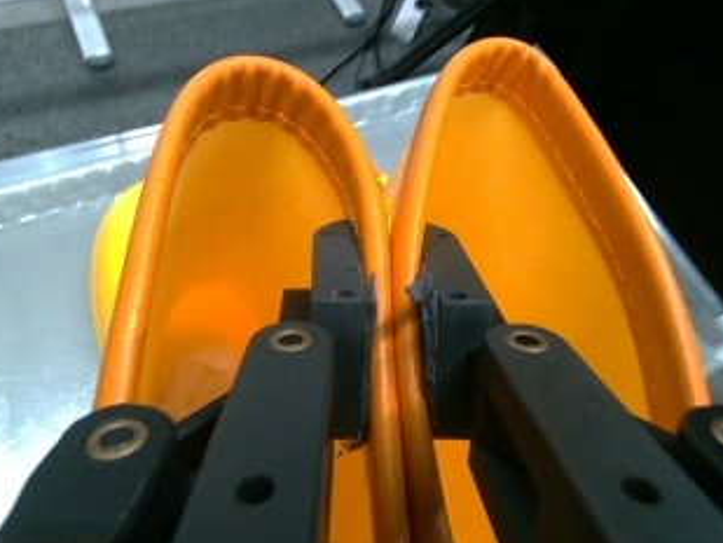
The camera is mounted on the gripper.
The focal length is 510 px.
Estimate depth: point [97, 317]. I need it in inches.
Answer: 9.2 in
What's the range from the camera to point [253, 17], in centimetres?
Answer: 139.3 cm
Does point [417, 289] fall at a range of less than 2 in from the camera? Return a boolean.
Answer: false
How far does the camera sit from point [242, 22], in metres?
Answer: 1.375 m
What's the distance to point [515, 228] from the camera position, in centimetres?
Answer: 18.8 cm
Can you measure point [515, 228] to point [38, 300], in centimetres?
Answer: 22.5 cm
